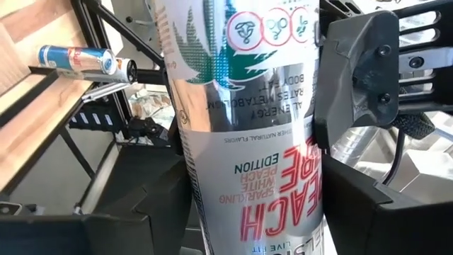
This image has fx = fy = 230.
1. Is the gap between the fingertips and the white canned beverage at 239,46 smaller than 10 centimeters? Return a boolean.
true
